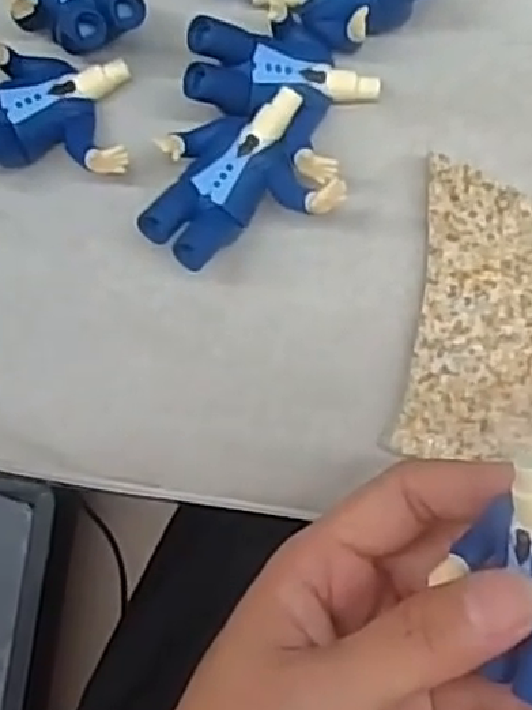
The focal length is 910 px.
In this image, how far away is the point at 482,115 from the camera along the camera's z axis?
0.892ft

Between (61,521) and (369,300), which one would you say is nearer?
(369,300)

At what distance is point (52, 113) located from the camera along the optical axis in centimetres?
26.5

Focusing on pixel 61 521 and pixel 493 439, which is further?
pixel 61 521

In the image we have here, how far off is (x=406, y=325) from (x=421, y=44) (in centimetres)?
8.5

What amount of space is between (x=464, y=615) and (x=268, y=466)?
0.083 m

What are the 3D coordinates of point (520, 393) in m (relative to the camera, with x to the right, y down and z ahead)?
(0.071, 0.011, 0.259)

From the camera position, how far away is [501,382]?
0.260 metres

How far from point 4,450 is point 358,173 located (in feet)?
0.441

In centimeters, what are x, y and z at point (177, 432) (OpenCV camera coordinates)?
(-2.6, 2.3, 26.9)

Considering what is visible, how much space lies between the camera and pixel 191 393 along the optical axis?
0.883 feet

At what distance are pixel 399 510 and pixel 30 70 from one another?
6.62 inches

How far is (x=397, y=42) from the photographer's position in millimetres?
275

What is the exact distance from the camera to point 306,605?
0.220 m

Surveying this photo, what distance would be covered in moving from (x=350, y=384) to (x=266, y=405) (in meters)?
0.025

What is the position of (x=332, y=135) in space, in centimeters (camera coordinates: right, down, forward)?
(2.0, -6.6, 27.2)

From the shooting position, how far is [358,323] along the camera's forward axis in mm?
270

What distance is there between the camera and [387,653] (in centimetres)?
19.5

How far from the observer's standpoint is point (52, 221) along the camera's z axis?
0.910 feet

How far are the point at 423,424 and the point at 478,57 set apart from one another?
0.111m
